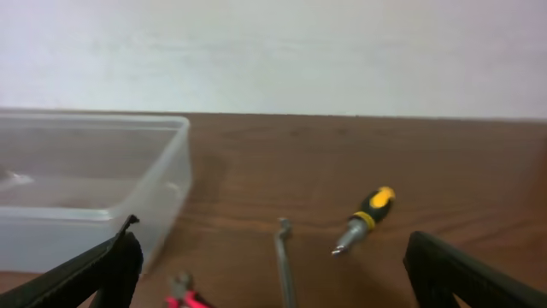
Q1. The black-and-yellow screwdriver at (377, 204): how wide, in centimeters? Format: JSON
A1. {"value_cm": 2.6}

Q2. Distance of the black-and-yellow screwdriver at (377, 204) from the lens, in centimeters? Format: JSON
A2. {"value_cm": 33.0}

